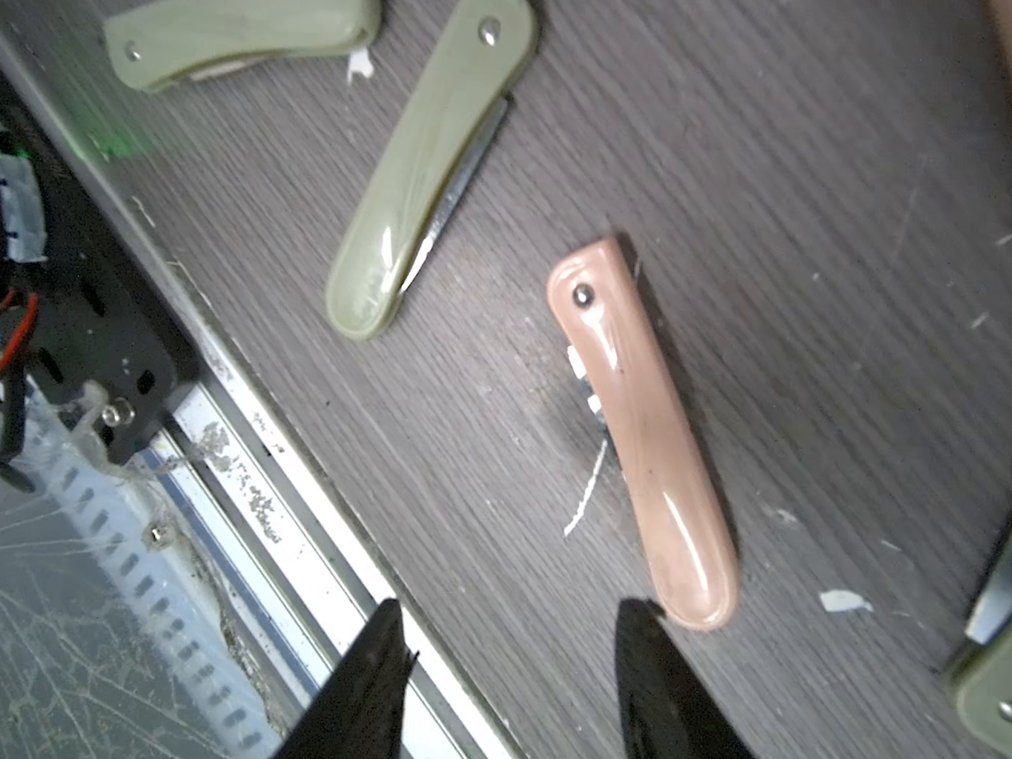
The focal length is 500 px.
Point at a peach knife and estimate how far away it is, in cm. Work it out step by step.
Position in the image: (595, 305)
Opposite edges: (577, 251), (717, 627)
Size in the image = √((717 − 577)² + (627 − 251)²) = 401 px
Actual size ≈ 10.0 cm
Distance = focal length × actual size / size in the image = 500 × 10.0 / 401 = 12.5 cm
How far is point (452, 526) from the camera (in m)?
0.16
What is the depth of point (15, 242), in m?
0.17
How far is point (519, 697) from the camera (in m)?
0.17
